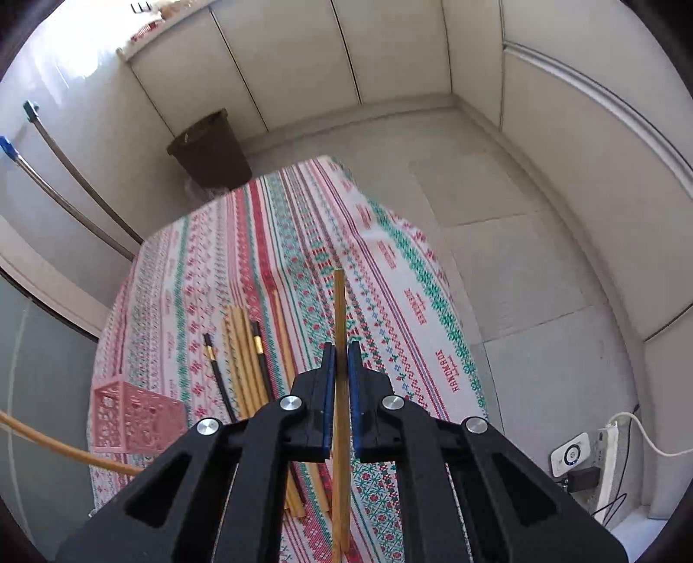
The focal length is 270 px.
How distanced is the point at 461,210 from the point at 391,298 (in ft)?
1.622

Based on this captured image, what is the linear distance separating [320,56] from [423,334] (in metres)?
1.013

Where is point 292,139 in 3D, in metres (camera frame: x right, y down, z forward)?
(-0.216, -0.636, 1.016)

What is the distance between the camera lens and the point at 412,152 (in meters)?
0.800

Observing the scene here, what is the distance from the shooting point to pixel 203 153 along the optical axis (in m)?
0.728

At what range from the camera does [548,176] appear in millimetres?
497

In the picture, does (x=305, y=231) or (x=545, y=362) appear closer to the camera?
(x=305, y=231)

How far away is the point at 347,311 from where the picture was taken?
27.0cm

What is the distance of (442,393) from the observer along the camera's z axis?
20.4 cm

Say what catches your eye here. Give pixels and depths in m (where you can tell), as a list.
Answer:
- pink lattice basket (130, 418): 0.163 m
- light bamboo chopstick (339, 312): 0.132 m
- power strip (606, 450)

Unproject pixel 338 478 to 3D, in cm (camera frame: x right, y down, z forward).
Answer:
(-0.2, 9.3, 10.5)

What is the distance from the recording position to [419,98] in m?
0.884

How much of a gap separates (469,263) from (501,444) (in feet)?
1.822

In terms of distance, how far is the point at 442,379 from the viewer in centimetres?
21.1

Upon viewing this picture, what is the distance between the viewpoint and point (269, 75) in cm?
74.0

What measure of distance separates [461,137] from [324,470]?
40.47 inches

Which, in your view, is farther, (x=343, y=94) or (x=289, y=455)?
(x=343, y=94)
